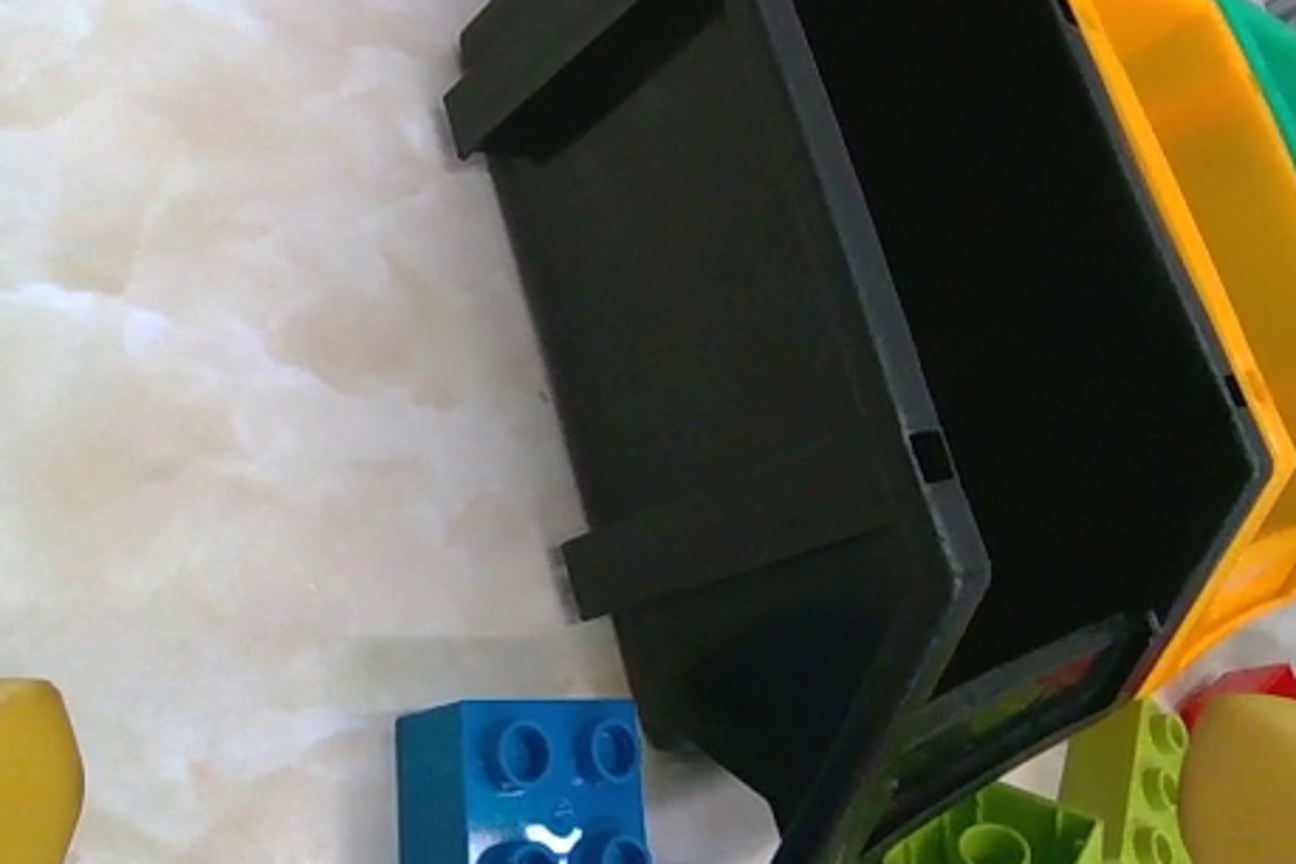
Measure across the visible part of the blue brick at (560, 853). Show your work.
Physical size ~ 3.5 cm
Opposite edges: (401, 857), (647, 852)
Size in the image = sqrt((647 - 401)**2 + (857 - 852)**2) = 246 px
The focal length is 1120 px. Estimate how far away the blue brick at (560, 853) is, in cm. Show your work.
Depth = focal length * physical size / size in the image = 1120 * 3.5 / 246 = 15.9 cm
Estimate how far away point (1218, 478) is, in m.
0.22
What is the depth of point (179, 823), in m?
0.14
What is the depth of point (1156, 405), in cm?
22.5
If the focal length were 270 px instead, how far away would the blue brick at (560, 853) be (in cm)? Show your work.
Depth = focal length * physical size / size in the image = 270 * 3.5 / 246 = 3.8 cm
